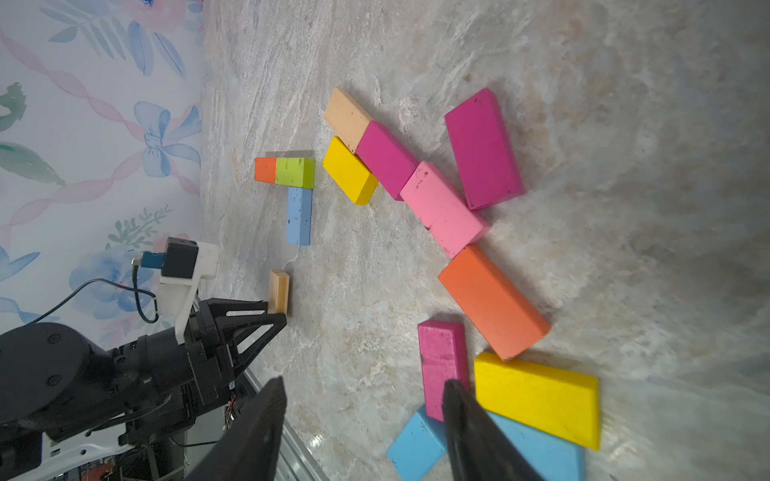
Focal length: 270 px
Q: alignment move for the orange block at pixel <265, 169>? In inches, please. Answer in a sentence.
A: To line the gripper up with the orange block at pixel <265, 169>, it should move 5.4 inches left and 0.3 inches up.
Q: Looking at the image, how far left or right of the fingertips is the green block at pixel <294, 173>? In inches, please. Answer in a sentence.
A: In the left-right direction, the green block at pixel <294, 173> is displaced from the claw by 3.4 inches left.
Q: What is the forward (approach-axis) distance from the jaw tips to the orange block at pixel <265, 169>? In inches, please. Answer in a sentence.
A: For the fingertips to be even with the orange block at pixel <265, 169>, the arm must advance 11.3 inches.
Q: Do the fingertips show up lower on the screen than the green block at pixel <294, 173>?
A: Yes.
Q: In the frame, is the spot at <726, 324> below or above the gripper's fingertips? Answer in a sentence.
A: The spot at <726, 324> appears above the gripper's fingertips in the frame.
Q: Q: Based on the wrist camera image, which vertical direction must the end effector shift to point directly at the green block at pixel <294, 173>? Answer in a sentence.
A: For the jaws to point directly at the green block at pixel <294, 173>, the camera frame direction is up.
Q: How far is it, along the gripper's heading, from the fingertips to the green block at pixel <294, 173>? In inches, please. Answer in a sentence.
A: The remaining forward travel before the fingers are even with the green block at pixel <294, 173> is 9.4 inches.
